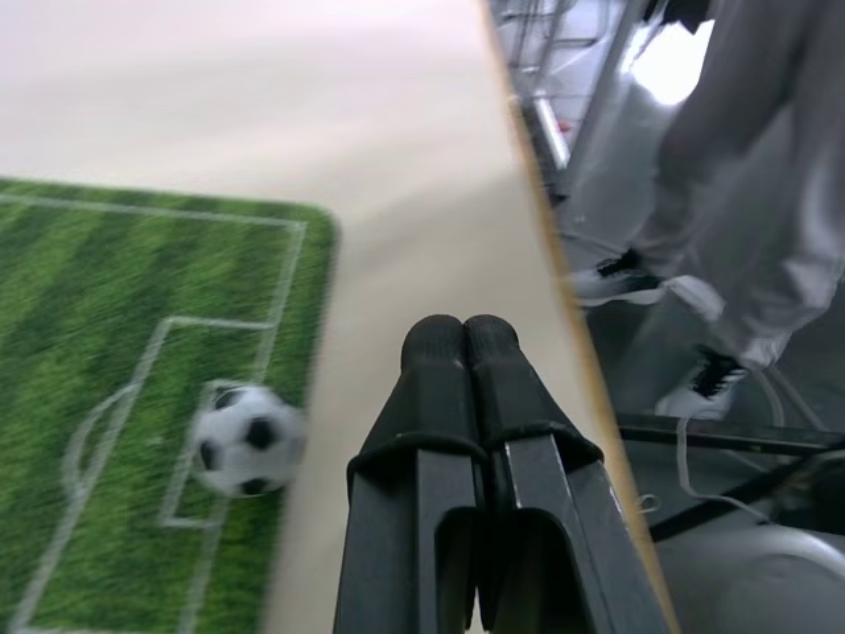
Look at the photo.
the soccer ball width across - 0.025 meters
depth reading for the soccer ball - 0.118 meters
